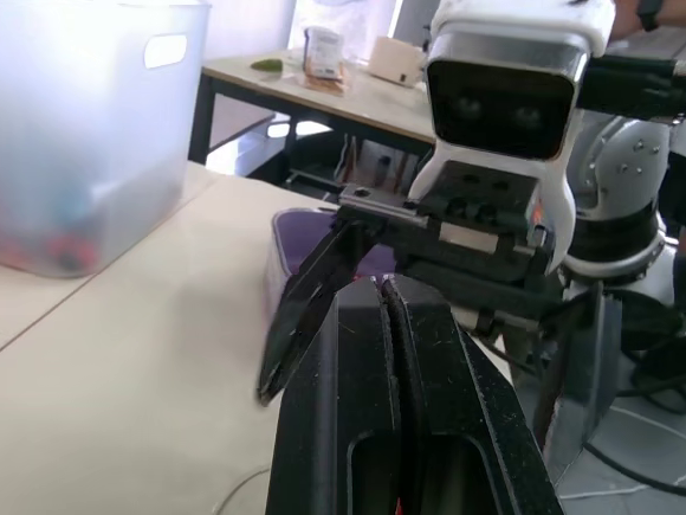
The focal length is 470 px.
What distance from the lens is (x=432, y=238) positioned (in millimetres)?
153

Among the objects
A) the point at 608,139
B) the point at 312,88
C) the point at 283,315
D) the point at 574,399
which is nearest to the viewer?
the point at 574,399

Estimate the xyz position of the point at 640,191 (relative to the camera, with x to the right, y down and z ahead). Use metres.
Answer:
(0.155, -0.035, 0.242)

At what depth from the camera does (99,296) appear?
39.2 centimetres

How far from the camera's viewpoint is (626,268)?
0.291 meters

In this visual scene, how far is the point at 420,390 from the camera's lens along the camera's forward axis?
0.200 feet

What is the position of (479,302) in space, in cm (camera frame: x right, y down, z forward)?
(4.7, 1.5, 15.9)

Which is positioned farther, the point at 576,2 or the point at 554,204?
the point at 554,204

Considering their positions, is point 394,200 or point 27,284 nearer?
point 394,200

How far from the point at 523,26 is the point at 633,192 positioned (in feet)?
0.532

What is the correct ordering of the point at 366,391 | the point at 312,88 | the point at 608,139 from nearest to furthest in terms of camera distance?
the point at 366,391 → the point at 608,139 → the point at 312,88

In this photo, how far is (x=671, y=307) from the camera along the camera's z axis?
0.298m

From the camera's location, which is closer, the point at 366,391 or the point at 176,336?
the point at 366,391

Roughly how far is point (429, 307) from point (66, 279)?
16.19 inches

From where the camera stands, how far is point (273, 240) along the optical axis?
39.8cm

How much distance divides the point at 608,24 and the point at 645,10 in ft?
3.437

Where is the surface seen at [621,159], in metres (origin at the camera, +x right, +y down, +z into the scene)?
(0.137, -0.048, 0.228)

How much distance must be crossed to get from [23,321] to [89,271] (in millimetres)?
72

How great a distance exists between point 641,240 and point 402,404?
0.275 meters

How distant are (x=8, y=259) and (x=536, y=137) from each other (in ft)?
1.366

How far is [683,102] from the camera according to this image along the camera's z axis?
0.394 feet

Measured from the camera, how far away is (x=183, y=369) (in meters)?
0.346

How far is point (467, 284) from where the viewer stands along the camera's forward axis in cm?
15.9
